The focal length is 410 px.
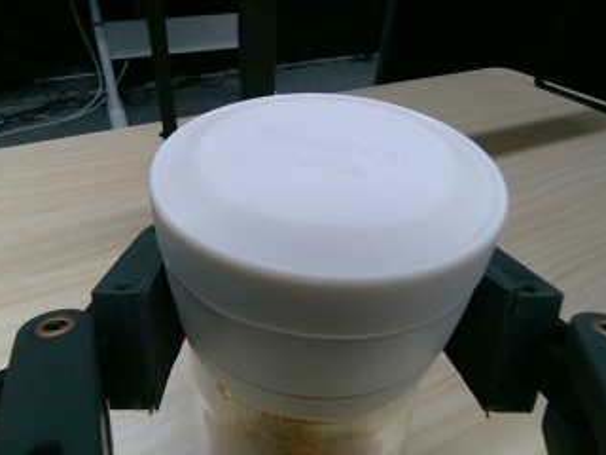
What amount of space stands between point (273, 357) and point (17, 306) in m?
0.208

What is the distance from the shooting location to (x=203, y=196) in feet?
0.216

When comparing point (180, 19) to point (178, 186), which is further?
point (180, 19)

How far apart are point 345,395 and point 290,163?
41mm

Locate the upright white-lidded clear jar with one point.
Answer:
(328, 236)

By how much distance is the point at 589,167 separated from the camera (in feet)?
1.353

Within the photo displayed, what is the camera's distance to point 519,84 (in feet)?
2.030

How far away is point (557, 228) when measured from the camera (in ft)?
1.047

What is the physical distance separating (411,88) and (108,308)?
566 mm

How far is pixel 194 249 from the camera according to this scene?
0.059 meters

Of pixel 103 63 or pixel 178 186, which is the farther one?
pixel 103 63

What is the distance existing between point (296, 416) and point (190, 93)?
86.04 inches

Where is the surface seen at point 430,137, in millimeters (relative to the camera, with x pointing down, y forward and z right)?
(-18, 83, 25)

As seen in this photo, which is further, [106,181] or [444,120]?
[444,120]

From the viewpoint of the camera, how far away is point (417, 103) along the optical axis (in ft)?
1.699

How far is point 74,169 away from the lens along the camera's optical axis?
32.4 centimetres

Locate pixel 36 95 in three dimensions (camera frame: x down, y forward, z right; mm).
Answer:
(-612, 1788, -1233)

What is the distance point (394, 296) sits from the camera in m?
0.058
